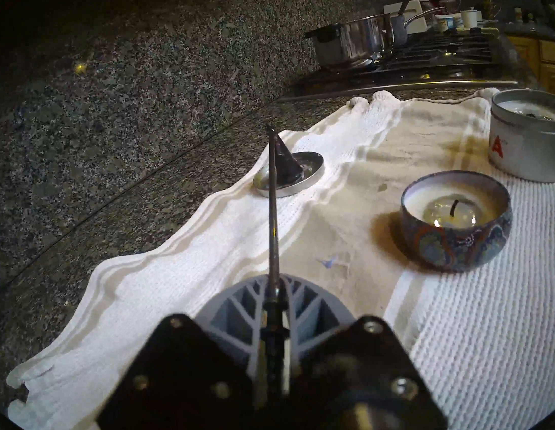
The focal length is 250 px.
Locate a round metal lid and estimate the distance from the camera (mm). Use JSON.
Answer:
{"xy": [306, 176], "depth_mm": 245}

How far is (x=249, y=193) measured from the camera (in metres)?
0.274

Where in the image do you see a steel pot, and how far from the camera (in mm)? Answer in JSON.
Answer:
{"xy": [351, 42], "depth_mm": 500}

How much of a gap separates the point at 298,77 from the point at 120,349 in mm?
813

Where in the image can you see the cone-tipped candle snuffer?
(273, 202)

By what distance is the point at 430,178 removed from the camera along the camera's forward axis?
0.494 feet

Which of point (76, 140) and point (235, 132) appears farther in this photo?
point (235, 132)

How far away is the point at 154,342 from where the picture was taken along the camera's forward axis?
7.0cm

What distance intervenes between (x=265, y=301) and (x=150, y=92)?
1.620 ft

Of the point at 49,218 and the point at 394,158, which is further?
the point at 49,218

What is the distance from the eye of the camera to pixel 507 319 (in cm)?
9.7

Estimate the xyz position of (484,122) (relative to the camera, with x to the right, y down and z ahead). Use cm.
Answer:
(23.0, -10.1, 23.4)

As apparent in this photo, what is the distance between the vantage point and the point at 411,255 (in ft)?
0.475

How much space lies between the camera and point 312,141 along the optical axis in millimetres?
320

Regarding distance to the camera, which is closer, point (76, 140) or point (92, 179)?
point (76, 140)

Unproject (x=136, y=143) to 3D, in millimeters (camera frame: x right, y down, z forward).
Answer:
(-269, -135, 439)

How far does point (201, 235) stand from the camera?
0.785 feet

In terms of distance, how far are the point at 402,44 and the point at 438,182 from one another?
0.822m

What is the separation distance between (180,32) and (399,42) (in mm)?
666

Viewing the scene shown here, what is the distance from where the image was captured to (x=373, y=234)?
0.166 meters
